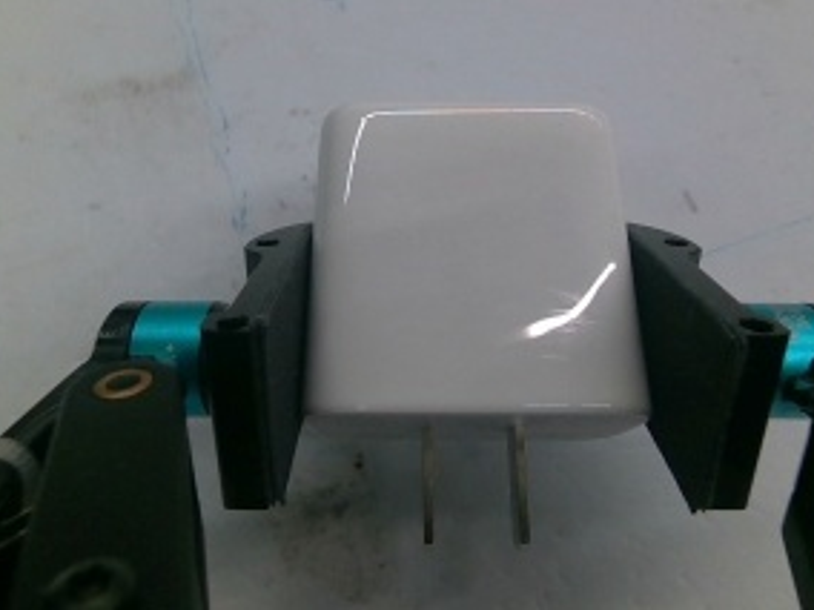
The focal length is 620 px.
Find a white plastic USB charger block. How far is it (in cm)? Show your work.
Position in the image: (474, 322)
Endpoints: (313, 272), (629, 272)
Apparent span = 629 - 313 = 316 px
Real span ≈ 4.1 cm
Depth = focal length * real span / apparent span = 620 * 4.1 / 316 = 8.0 cm
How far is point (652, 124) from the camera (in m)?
0.143
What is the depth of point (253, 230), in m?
0.129
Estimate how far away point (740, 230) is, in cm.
13.2
